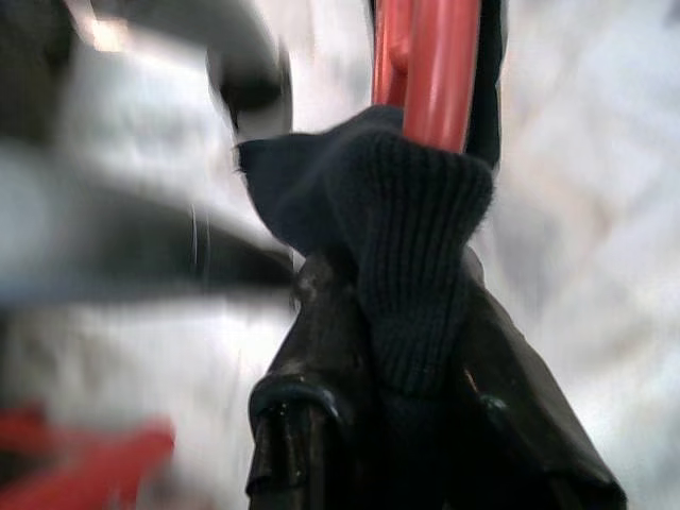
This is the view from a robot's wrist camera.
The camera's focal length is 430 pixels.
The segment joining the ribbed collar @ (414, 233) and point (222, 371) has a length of 0.86m.
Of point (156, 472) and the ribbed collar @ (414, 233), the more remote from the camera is point (156, 472).
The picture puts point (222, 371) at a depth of 0.85m.
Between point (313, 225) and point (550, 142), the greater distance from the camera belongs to point (550, 142).
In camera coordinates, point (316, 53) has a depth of 0.93m.
